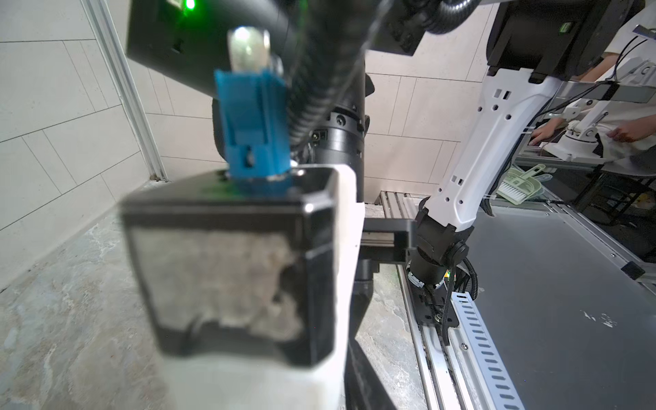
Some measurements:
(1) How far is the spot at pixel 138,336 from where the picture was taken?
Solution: roughly 0.359 metres
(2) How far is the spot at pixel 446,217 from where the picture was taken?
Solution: roughly 0.355 metres
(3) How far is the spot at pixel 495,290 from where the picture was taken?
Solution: roughly 0.458 metres
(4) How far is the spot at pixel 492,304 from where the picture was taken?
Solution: roughly 0.435 metres
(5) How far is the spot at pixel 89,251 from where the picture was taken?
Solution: roughly 0.486 metres
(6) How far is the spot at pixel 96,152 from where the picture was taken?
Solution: roughly 0.570 metres
